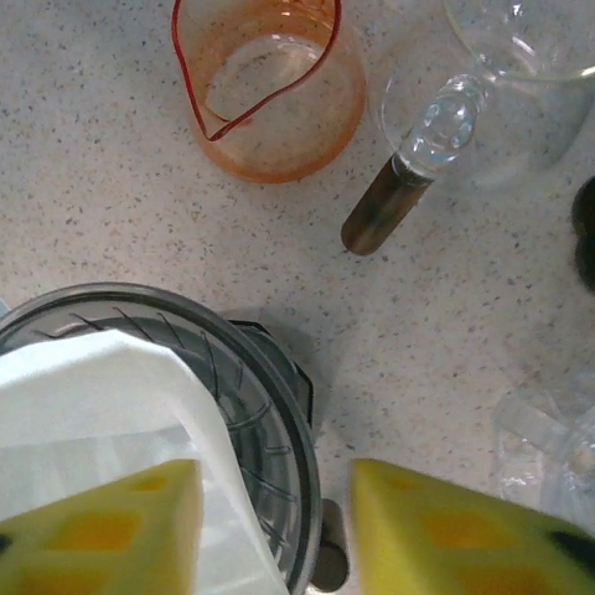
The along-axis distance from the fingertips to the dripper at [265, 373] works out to 2.9cm.
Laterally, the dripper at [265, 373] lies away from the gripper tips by 0.2cm to the left.
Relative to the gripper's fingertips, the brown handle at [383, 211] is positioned 5.0cm to the right, 1.3cm up and 14.4cm forward.
